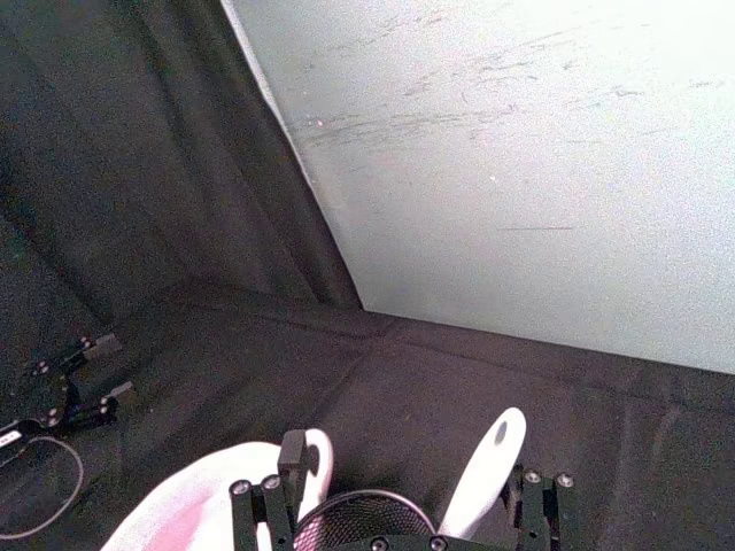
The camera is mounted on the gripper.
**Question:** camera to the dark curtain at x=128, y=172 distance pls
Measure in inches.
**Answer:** approximately 33.0in

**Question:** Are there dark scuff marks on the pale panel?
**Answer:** Yes, there are several.

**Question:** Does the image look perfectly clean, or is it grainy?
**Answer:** It looks grainy, with speckled noise across it.

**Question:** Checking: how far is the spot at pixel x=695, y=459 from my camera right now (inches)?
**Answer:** approximately 11.4in

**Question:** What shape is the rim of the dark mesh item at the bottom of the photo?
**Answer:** Its visible rim is curved, like part of a circle.

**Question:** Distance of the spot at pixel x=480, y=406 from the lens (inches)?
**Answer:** approximately 15.2in

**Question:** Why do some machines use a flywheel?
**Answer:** A flywheel stores rotational energy and helps keep the machine's speed steady.

